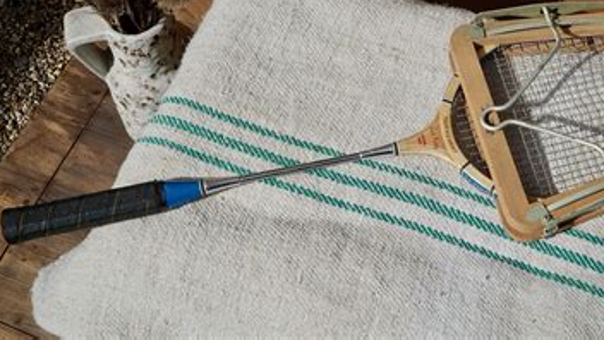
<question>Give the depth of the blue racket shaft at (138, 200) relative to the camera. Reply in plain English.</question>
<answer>It's about 114.2 centimetres away.</answer>
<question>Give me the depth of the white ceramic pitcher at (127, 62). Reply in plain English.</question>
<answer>Somewhere near 142.0 centimetres.</answer>
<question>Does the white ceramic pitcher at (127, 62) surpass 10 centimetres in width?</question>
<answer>Yes.</answer>
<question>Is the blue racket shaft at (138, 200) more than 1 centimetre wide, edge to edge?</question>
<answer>Yes.</answer>
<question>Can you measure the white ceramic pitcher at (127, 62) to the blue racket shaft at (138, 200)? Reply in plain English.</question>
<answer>I get 31.6 centimetres.</answer>
